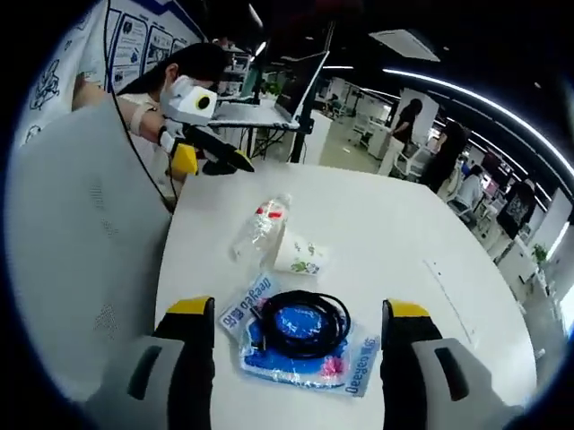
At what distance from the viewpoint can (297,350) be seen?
16.5 centimetres

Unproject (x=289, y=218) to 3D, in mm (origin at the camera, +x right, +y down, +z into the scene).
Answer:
(-13, -2, 407)

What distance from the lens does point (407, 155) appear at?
2.507 m

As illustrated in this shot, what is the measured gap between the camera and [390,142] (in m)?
2.641

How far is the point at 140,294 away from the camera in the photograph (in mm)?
192

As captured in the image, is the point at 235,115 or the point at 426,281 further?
the point at 235,115

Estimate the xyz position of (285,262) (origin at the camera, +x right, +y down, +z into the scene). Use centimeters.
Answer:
(-1.4, 6.2, 26.4)

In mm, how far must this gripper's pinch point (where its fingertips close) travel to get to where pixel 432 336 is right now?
88

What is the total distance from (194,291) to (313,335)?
173mm

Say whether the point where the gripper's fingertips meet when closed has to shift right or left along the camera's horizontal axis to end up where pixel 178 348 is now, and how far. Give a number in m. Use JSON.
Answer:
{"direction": "left", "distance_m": 0.059}

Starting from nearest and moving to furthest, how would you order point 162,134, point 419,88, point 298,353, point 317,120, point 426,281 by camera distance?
point 298,353 < point 162,134 < point 426,281 < point 317,120 < point 419,88

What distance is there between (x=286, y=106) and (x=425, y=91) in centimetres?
548.2

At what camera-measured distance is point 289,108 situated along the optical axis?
0.512 meters

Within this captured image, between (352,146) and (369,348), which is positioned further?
(352,146)

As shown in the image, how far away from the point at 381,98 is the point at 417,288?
5.760 m

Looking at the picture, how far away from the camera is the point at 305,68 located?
1.517 ft

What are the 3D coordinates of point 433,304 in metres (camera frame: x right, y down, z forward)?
(0.300, 0.185, 0.299)

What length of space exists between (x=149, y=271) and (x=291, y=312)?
0.233 meters

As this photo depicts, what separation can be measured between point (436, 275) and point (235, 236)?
0.481m

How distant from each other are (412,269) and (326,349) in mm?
310

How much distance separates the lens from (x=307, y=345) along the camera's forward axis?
0.563 ft

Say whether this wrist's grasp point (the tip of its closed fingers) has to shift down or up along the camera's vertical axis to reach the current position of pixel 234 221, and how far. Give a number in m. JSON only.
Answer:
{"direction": "up", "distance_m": 0.050}

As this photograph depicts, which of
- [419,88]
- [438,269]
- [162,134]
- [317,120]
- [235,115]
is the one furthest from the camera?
[419,88]

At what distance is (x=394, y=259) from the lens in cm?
38.1

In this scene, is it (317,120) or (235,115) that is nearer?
(235,115)

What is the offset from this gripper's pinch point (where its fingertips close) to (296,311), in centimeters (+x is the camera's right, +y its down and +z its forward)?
(-1.0, 6.9, 10.6)

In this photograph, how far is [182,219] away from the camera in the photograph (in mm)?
324
